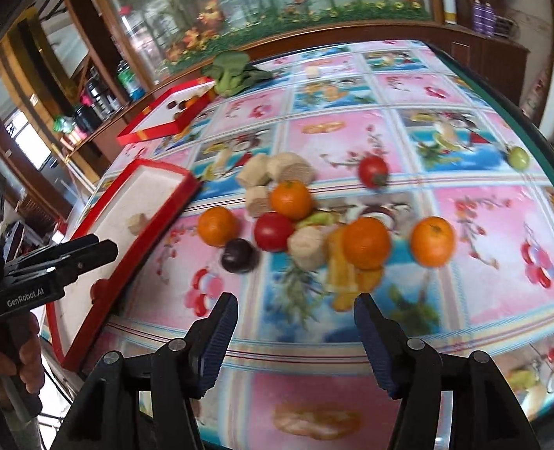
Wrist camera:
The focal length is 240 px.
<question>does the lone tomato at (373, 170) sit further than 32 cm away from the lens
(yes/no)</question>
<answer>No</answer>
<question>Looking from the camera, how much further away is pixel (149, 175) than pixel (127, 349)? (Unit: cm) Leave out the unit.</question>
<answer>18.2</answer>
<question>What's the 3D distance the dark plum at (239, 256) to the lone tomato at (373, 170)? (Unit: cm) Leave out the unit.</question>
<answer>12.8</answer>
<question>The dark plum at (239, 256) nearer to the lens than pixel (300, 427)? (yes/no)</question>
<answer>No</answer>
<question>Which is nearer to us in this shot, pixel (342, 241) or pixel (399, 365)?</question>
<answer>pixel (399, 365)</answer>
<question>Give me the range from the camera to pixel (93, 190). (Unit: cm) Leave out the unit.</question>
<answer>172.9</answer>
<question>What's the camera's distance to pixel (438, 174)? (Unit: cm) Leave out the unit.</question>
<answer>18.8</answer>
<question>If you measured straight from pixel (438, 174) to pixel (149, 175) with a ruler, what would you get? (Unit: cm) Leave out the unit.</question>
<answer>41.0</answer>
